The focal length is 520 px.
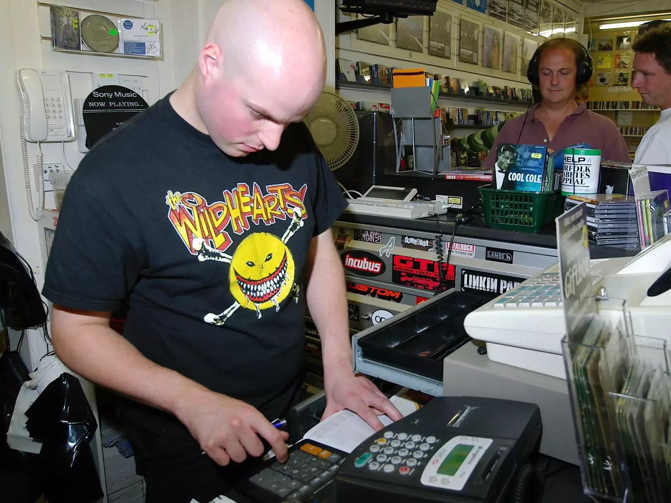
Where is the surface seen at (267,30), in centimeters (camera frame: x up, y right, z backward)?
(35, -11, -83)

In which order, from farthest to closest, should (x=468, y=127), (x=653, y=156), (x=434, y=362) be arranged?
(x=468, y=127) → (x=653, y=156) → (x=434, y=362)

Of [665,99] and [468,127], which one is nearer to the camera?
[665,99]

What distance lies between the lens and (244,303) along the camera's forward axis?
1.10 m

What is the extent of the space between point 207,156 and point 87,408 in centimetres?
141

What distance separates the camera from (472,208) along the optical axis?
174cm

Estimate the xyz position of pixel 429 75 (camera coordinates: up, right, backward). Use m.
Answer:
(1.41, 0.75, -4.18)

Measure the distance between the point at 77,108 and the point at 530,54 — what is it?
541cm

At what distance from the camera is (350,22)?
9.59ft

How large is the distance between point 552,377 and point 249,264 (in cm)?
61

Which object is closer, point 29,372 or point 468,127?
point 29,372

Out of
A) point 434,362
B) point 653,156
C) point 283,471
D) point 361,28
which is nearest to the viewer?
point 283,471

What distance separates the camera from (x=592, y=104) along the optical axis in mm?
6644

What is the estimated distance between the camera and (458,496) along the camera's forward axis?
1.84 feet

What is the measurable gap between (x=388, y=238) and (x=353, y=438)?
935 millimetres

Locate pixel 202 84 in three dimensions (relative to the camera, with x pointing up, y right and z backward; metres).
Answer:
(0.29, -0.23, -0.93)

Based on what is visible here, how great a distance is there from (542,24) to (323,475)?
21.8ft

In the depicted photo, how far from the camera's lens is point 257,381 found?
1201 mm

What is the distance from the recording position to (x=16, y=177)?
2.18 meters

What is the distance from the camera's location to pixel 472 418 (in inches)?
28.1

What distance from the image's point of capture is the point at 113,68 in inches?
91.3

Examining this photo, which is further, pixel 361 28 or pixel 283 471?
pixel 361 28

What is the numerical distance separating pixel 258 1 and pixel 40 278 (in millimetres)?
1896
